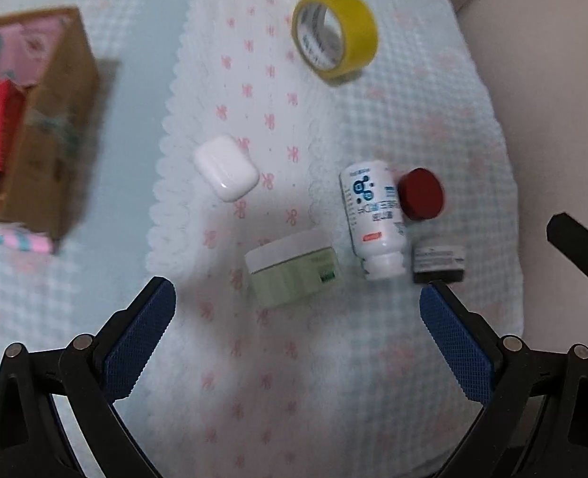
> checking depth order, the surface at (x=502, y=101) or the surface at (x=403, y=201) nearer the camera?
the surface at (x=403, y=201)
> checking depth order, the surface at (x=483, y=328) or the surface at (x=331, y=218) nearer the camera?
the surface at (x=483, y=328)
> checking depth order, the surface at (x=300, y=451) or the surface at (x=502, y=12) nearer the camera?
the surface at (x=300, y=451)
